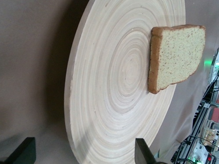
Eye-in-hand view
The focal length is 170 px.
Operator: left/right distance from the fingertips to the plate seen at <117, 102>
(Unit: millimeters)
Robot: 41 millimeters right.
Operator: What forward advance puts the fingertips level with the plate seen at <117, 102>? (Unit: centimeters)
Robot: About 8.4 centimeters.
